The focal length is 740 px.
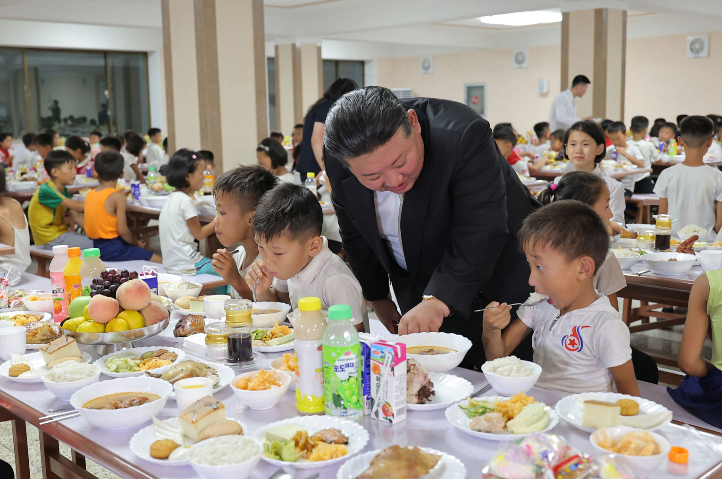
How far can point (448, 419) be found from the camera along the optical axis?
139 centimetres

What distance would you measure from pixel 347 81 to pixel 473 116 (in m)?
2.64

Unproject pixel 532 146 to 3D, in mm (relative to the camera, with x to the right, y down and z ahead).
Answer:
(2245, -1221, 9794)

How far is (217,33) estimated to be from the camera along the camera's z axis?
6.10 m

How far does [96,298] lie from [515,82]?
1610cm

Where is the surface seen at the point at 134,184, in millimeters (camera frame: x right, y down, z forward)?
(-1908, -461, 6241)

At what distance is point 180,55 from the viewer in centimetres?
628

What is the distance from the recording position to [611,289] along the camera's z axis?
101 inches

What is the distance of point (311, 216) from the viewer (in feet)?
7.18

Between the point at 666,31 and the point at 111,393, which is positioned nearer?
the point at 111,393

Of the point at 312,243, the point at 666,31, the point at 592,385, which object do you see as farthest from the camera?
the point at 666,31

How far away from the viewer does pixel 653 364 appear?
2551 mm

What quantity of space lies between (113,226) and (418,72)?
1473cm

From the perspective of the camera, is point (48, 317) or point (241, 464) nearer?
point (241, 464)

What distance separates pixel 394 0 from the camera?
38.1ft

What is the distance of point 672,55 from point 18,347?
15.5 metres

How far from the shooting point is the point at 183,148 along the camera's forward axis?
560 centimetres

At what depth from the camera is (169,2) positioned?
6.26 metres

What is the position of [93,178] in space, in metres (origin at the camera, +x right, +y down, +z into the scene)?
(-2.76, -0.63, 7.64)

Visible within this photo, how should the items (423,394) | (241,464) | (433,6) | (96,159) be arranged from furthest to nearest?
(433,6), (96,159), (423,394), (241,464)

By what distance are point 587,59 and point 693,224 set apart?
20.1ft

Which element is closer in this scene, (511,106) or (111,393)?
(111,393)

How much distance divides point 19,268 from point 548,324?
3066 mm
